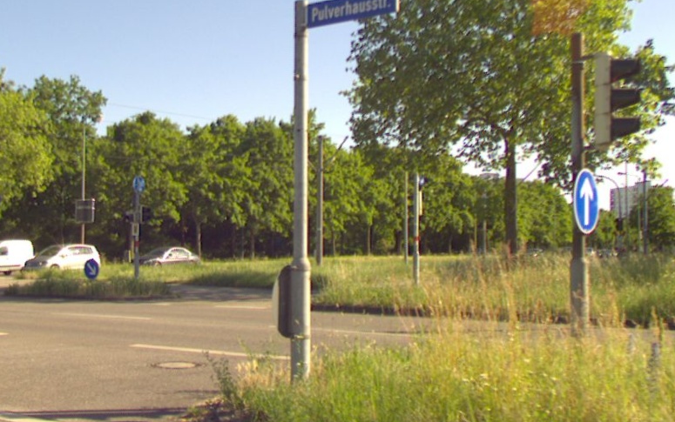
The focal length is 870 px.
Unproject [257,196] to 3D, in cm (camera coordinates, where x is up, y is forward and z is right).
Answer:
(120, 7357, -683)

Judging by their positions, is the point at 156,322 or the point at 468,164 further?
the point at 468,164

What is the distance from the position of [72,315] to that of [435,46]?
1485 cm

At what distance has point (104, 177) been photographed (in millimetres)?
58788

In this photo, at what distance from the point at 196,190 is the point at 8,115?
2359cm

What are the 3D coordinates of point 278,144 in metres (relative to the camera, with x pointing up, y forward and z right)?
(5.62, 76.46, -5.29)

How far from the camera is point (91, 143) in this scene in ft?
218

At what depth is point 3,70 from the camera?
4760cm

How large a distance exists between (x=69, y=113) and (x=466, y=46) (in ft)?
149

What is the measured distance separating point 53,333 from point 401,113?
68.4 ft

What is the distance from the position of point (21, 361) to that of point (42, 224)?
53.3 m

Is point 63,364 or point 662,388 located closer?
point 662,388

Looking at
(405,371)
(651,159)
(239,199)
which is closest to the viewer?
(405,371)

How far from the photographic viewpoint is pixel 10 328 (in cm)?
1555

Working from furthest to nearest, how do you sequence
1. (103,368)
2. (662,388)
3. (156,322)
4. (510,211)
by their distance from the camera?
(510,211) > (156,322) > (103,368) > (662,388)

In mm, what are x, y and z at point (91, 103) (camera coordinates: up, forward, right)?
(8785, 70082, -20326)

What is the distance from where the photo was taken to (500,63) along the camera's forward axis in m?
29.9

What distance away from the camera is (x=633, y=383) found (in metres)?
5.38

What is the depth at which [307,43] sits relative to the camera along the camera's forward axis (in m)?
7.33

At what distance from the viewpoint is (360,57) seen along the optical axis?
97.5 feet

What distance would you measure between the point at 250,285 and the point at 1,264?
16806 millimetres

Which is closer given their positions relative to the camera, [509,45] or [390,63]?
[509,45]

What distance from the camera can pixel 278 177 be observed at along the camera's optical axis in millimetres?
76135
